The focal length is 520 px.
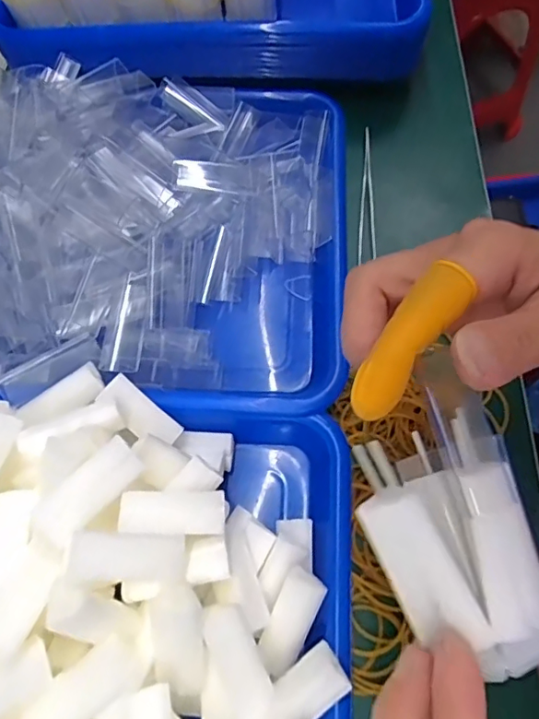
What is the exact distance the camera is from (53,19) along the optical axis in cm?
36.7

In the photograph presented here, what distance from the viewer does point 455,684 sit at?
0.159 m

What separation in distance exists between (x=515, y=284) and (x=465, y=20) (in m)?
1.075

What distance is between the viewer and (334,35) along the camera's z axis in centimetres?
34.9

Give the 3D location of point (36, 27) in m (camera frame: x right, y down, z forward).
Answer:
(-0.177, -0.251, 0.369)

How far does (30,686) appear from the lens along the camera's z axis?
8.81 inches

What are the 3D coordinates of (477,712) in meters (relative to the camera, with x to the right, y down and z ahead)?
(0.057, 0.094, 0.156)

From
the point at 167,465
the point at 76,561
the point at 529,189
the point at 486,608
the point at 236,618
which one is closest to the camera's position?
the point at 486,608

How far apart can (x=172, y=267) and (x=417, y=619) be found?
22.9 cm

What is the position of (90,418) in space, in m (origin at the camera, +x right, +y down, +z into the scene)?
(-0.084, 0.027, 0.258)

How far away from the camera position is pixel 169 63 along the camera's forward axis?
1.222 ft

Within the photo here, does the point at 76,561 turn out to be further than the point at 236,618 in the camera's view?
No

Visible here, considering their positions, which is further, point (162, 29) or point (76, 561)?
point (162, 29)

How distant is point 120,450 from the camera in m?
0.245

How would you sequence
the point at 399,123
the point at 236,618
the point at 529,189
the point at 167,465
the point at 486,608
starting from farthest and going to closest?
the point at 529,189 → the point at 399,123 → the point at 167,465 → the point at 236,618 → the point at 486,608

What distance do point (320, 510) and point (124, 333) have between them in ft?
0.480

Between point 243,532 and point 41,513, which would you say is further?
point 243,532

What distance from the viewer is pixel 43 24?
1.207ft

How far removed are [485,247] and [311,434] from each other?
149 millimetres

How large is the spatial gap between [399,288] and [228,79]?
273 mm

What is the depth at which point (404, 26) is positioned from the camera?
341 millimetres

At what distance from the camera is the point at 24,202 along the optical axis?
31.0 centimetres

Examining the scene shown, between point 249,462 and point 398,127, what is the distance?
0.936 ft
